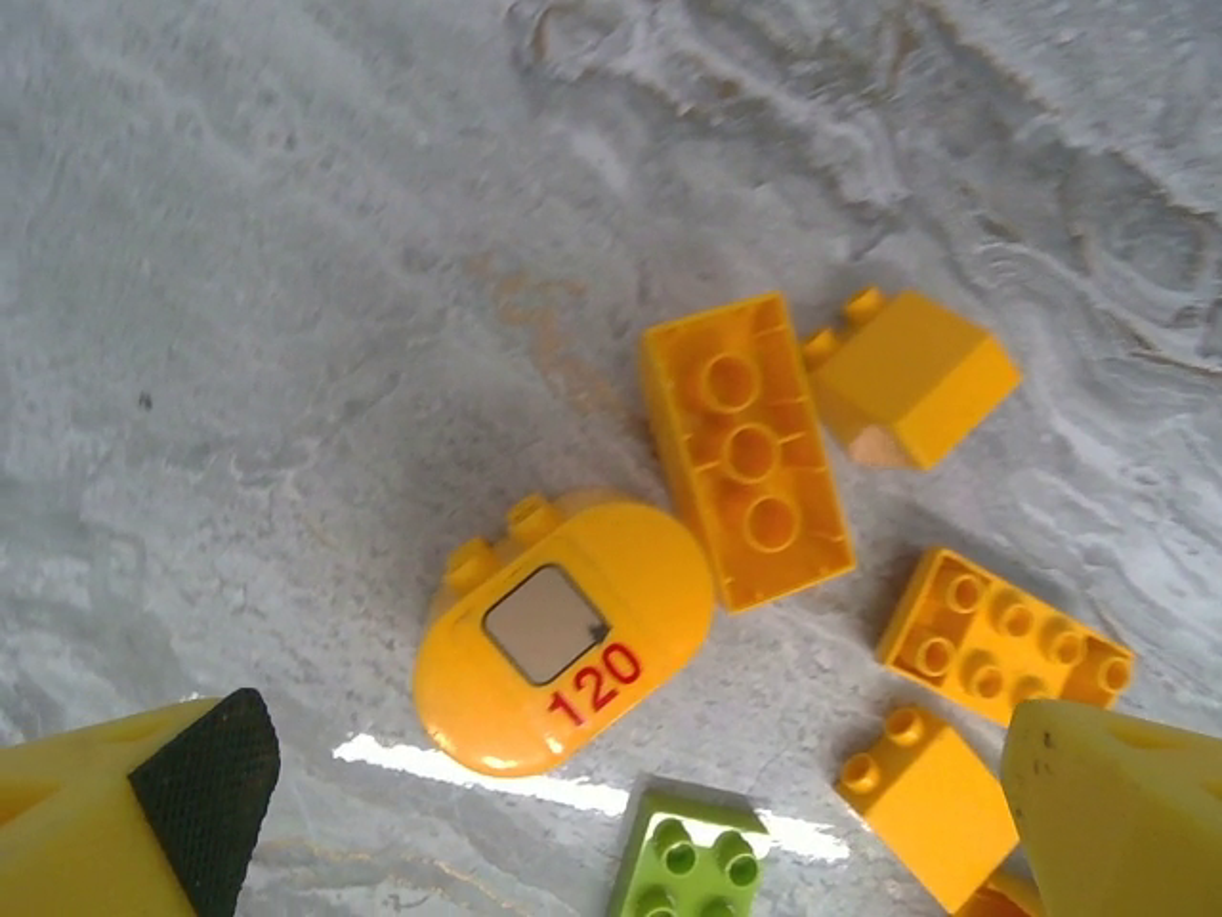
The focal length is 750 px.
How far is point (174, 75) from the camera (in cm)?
15.5
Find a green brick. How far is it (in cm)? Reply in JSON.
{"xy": [694, 854], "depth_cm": 17.3}
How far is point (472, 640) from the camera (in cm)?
14.1
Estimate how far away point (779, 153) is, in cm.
18.3
